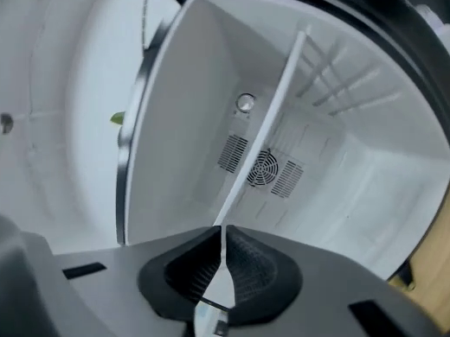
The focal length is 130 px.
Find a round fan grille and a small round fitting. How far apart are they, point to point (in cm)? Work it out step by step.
Round fan grille: at (262, 167), depth ≈ 30.1 cm
Small round fitting: at (245, 103), depth ≈ 26.1 cm
Gap in the image plane ≈ 14.5 cm
Depth gap = 30.1 - 26.1 = 4.0 cm
Total distance = √(gap in the image plane² + depth gap²) = √(14.5² + 4.0²) = 15.0 cm
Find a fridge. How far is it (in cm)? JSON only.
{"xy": [175, 127], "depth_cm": 16.4}
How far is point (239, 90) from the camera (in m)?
0.257
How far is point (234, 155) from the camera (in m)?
0.295
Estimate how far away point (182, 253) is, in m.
0.061
